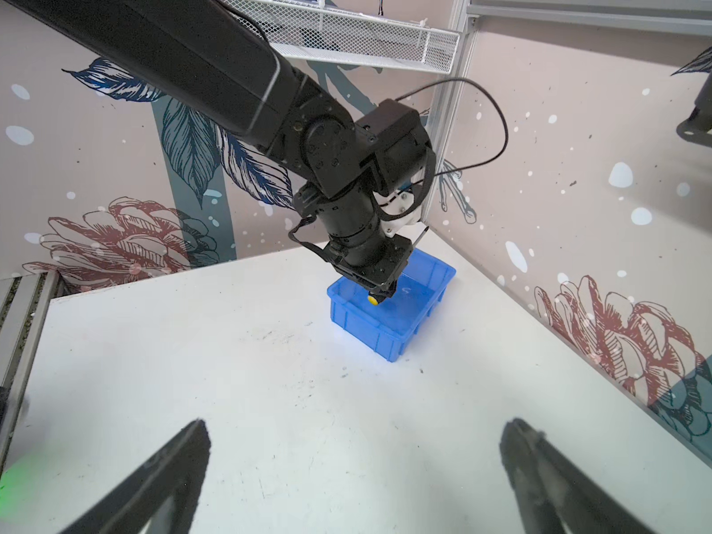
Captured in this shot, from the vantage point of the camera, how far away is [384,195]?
29.6 centimetres

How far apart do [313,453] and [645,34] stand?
0.633m

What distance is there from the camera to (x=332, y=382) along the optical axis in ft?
1.301

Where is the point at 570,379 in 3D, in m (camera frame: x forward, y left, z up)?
(0.444, -0.318, -0.156)

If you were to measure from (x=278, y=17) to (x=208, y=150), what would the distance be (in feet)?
0.712

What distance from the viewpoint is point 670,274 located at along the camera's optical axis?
1.334ft

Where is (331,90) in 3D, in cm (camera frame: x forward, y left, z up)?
(53.9, 4.4, 30.0)

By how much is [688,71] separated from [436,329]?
0.437 metres

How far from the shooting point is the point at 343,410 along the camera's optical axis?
0.371m

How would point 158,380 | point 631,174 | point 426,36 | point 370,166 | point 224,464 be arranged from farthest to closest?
point 426,36 > point 631,174 > point 158,380 > point 224,464 > point 370,166

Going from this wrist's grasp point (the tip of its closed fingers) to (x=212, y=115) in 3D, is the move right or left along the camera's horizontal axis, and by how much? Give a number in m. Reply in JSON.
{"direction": "left", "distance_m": 0.087}

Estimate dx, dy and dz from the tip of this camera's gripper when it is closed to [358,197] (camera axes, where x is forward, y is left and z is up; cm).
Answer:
(18.7, -0.3, 11.0)

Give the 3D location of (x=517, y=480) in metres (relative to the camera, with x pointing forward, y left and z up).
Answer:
(0.087, -0.047, -0.058)

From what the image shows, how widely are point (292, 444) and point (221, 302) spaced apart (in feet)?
0.785

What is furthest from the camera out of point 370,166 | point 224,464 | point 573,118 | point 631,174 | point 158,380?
point 573,118

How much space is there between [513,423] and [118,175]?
57.7 cm

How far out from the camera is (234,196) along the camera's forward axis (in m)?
0.558

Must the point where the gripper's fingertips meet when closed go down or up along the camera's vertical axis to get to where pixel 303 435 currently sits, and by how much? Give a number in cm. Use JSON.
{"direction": "down", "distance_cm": 13.1}

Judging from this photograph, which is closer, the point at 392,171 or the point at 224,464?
the point at 392,171

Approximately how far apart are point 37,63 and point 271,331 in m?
0.421

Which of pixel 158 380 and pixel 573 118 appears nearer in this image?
pixel 158 380

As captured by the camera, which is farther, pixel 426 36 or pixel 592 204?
pixel 426 36

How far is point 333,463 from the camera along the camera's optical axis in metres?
0.327

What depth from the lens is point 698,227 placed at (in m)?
0.375

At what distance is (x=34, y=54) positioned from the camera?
0.355 meters

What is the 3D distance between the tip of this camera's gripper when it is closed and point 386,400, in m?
0.315

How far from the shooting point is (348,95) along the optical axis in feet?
1.831
